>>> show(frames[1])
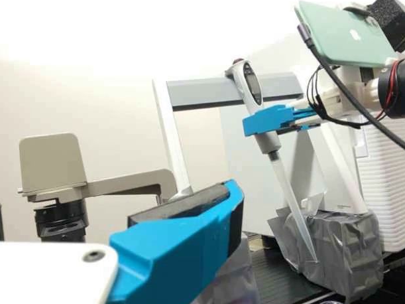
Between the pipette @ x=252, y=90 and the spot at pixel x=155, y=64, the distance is eighty-three centimetres.
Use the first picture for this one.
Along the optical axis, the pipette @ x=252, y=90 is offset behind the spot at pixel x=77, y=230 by seventeen centimetres.
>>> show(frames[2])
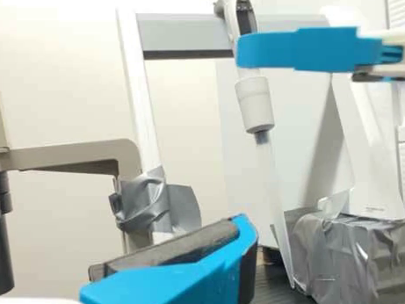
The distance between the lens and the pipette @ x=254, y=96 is forty-one centimetres.
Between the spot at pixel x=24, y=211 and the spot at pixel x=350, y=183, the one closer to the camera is the spot at pixel x=350, y=183.
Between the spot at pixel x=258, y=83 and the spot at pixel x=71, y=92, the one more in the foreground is the spot at pixel x=258, y=83.
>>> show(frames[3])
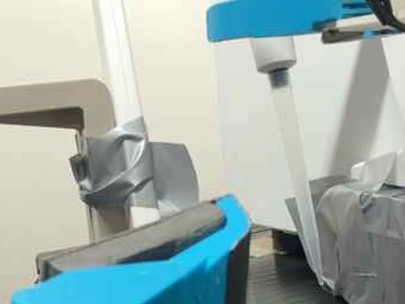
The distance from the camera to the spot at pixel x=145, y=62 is one hundred nineteen centimetres.
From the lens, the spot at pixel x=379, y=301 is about forty-seven centimetres away.
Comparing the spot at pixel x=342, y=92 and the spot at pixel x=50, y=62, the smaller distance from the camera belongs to the spot at pixel x=342, y=92.
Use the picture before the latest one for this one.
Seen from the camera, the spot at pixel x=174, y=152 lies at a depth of one hundred twenty-one centimetres.
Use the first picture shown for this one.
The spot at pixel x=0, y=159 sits one hundred one centimetres from the camera.
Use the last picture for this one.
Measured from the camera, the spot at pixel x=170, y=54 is one hundred twenty-one centimetres away.
